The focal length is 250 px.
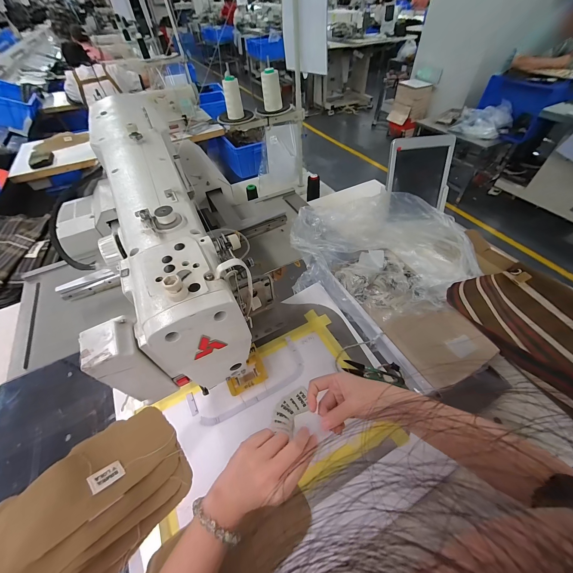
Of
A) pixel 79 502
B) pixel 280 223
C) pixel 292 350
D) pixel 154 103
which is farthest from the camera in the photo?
pixel 154 103

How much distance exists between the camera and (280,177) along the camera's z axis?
1046 mm

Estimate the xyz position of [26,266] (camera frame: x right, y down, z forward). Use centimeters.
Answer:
(-74.9, -5.6, 72.7)

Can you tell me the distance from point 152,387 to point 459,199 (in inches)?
108.36

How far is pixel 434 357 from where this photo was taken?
47.6 centimetres

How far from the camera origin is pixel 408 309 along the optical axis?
49.0cm

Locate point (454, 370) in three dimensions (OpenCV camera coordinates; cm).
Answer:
(30.0, 15.0, 45.0)

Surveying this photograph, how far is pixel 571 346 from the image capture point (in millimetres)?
504

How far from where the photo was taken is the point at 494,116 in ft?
6.155

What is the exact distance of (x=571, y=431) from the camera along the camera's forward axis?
16.65 inches

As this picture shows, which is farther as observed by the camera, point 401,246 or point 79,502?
point 401,246

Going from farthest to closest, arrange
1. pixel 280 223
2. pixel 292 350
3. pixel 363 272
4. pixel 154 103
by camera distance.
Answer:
pixel 154 103, pixel 280 223, pixel 363 272, pixel 292 350

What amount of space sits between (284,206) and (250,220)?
0.646 feet

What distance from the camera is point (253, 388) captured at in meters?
0.450

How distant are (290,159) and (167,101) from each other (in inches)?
44.48

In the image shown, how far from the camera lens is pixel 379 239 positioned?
639 millimetres

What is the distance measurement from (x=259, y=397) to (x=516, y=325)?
552mm

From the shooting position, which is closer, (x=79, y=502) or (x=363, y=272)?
(x=79, y=502)

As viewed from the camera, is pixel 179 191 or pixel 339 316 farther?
pixel 339 316

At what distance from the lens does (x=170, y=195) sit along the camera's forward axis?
384 mm

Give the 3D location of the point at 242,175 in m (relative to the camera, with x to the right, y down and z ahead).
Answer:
(-0.299, -0.753, 1.710)

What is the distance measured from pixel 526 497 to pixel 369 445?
0.190 meters

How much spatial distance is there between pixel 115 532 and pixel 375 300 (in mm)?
550
